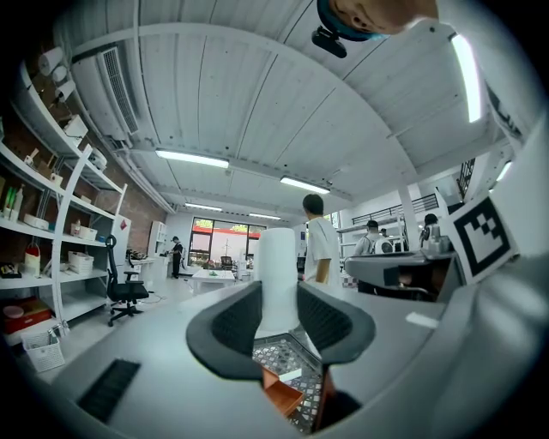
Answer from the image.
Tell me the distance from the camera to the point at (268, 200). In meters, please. The camera is 4.13 meters from the point at (268, 200).
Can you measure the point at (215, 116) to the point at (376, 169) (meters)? Looks like 3.14 meters.
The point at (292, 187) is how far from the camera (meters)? Roughly 3.31 meters.
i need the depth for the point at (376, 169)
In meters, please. Looks like 2.29 meters.
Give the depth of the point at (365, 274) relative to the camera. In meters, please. Depth: 0.13 meters.
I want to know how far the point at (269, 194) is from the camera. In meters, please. Around 3.73 meters.
